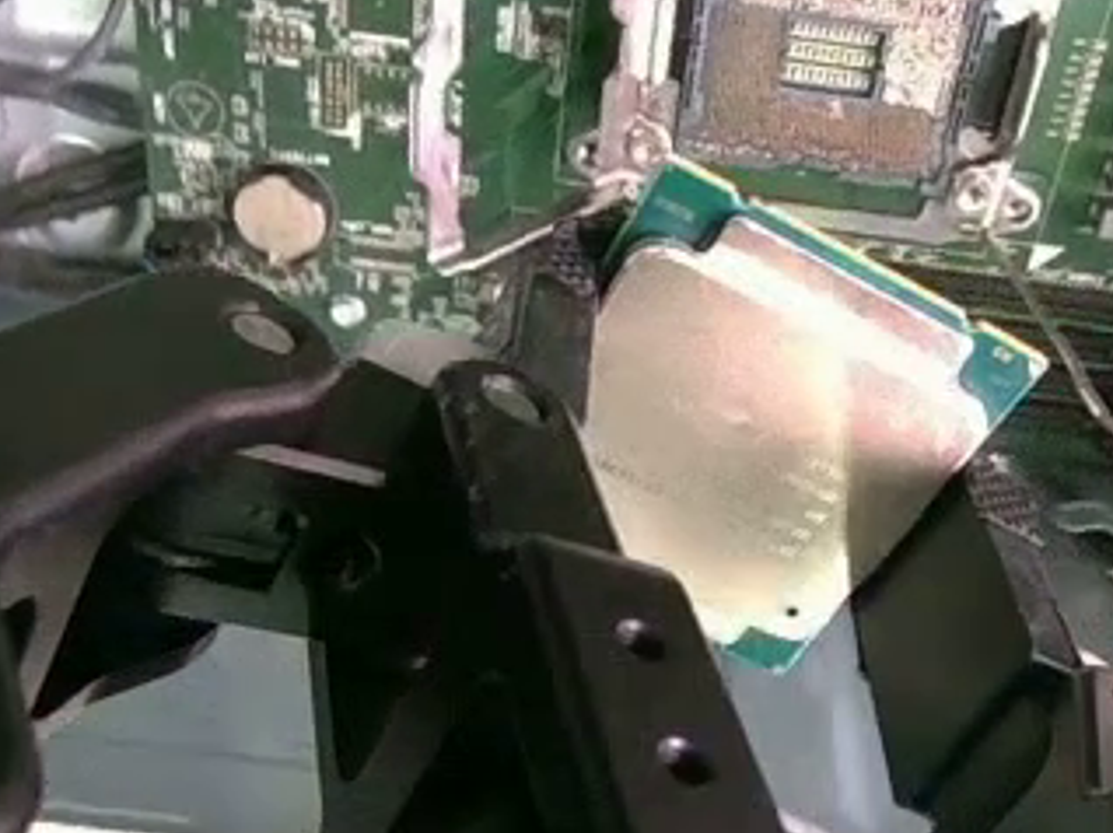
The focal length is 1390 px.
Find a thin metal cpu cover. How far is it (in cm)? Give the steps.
Pixel: (785, 397)
Endpoints: (596, 337), (914, 521)
Span in pixels = √((914 - 596)² + (521 - 337)²) = 367 px
Real span ≈ 4.2 cm
Depth = focal length × real span / span in pixels = 1390 × 4.2 / 367 = 15.9 cm
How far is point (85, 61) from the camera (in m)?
0.303
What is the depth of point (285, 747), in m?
0.240
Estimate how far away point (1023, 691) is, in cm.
13.1
